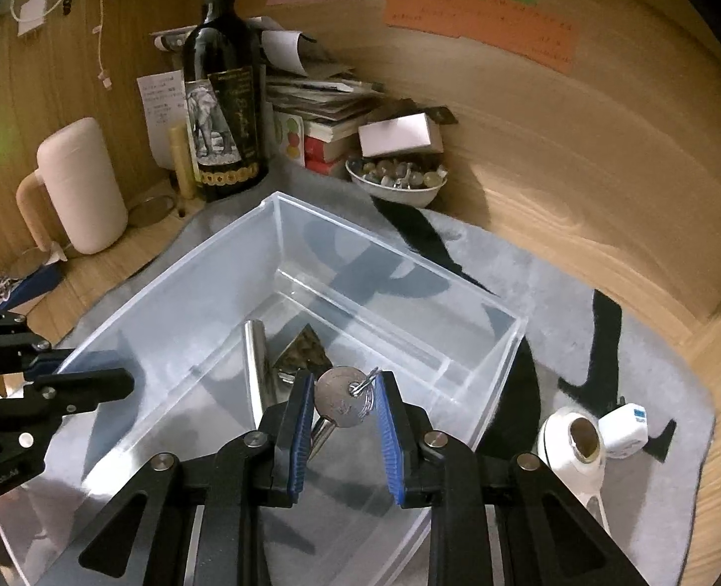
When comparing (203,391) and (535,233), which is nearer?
(203,391)

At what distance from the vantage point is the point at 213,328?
0.601ft

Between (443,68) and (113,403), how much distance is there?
16.74 inches

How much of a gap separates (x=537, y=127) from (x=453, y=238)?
0.160 m

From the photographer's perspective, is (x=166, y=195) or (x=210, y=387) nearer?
(x=210, y=387)

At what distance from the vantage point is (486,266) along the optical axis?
0.270m

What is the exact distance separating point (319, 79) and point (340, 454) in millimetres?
324

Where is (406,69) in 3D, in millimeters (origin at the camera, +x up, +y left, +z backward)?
(255, -56, -280)

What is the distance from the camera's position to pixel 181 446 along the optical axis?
14.1cm

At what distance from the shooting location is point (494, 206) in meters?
0.333

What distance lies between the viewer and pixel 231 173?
0.259m

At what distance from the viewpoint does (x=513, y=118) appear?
0.849ft

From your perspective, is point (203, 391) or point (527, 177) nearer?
point (203, 391)

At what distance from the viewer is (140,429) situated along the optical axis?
14.2 cm

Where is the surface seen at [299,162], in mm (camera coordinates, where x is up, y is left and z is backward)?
(140, 63, -304)

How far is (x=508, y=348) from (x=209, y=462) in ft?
0.410

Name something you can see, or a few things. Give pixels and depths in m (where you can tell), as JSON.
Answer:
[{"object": "dark wine bottle", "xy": [223, 101], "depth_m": 0.205}, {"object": "small white cube", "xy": [625, 427]}, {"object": "pale pink mug", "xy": [78, 186]}, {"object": "silver key", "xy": [337, 404], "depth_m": 0.118}, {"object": "small ring", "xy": [364, 383]}]

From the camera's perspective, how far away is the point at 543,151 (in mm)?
262
